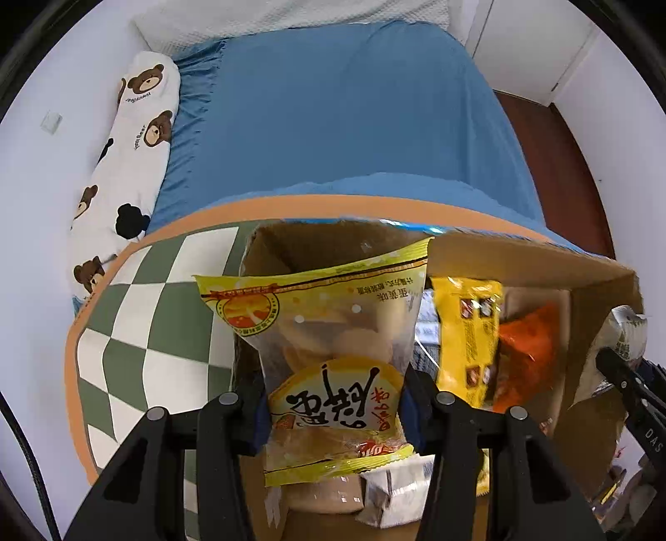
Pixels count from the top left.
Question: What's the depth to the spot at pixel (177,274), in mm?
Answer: The spot at pixel (177,274) appears at a camera distance of 224mm.

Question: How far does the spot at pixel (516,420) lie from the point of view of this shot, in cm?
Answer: The z-distance from the camera to the spot at pixel (516,420) is 6.1cm.

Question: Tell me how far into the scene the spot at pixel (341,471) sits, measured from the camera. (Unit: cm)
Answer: Along the camera's viewing axis, the spot at pixel (341,471) is 11.6cm out.

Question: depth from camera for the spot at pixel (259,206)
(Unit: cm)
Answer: Measured from the camera, the spot at pixel (259,206) is 23.9cm away.

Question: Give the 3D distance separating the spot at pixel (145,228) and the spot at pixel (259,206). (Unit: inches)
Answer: The segment joining the spot at pixel (145,228) and the spot at pixel (259,206) has a length of 24.2in.

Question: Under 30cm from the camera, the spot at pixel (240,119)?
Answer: no

